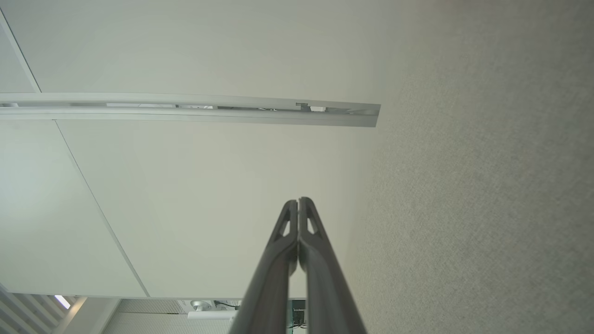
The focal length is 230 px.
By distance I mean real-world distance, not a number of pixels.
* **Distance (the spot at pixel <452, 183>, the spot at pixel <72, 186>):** 1096 mm
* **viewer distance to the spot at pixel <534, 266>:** 141 mm
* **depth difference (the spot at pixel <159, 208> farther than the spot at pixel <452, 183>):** 639 mm
